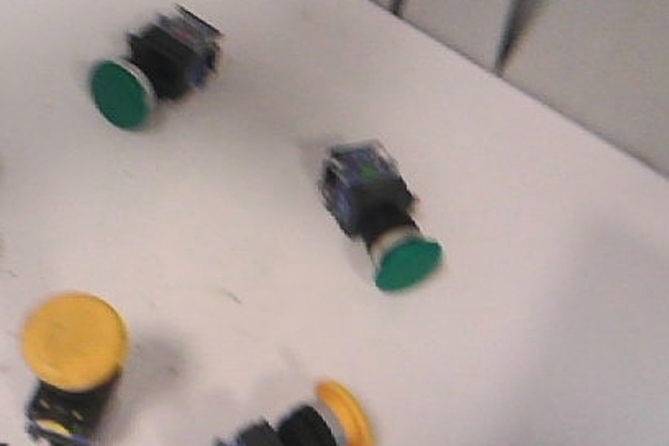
width of the yellow cap at (x=74, y=336) in scene: 3.6 centimeters
Distance (the green button at (x=122, y=92), the yellow cap at (x=74, y=336)): 19.1 centimeters
